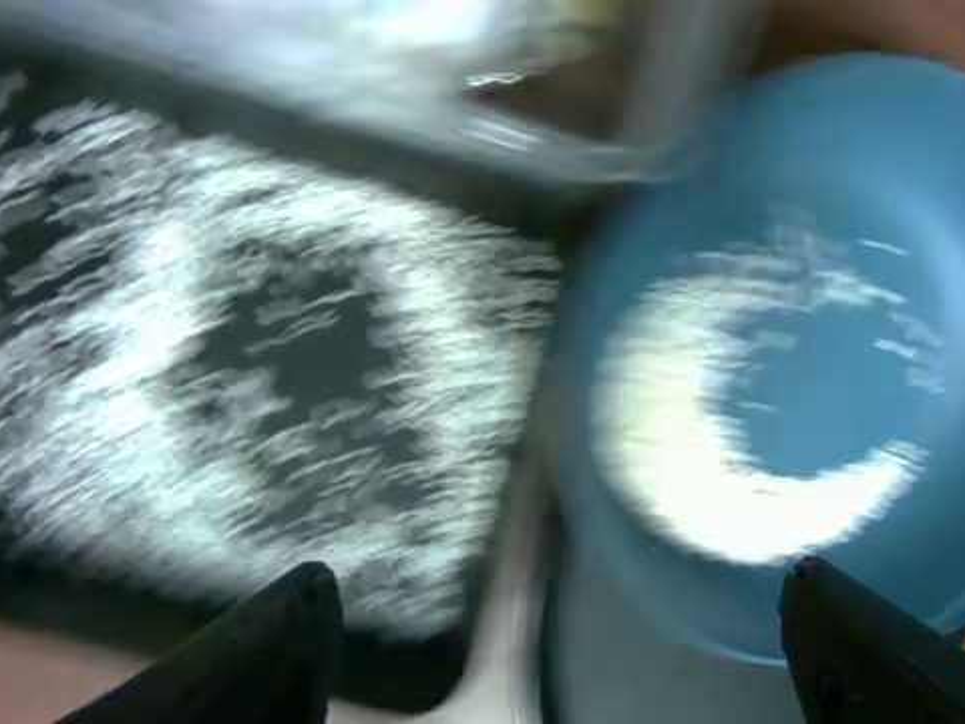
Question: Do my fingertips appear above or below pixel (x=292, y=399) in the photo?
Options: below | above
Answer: below

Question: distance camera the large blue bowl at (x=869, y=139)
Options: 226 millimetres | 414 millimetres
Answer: 226 millimetres

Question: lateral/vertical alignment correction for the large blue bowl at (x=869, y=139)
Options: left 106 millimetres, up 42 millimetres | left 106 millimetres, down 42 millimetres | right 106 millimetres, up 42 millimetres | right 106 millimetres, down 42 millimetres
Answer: right 106 millimetres, up 42 millimetres

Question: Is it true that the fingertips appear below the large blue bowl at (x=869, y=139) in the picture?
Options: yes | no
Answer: yes

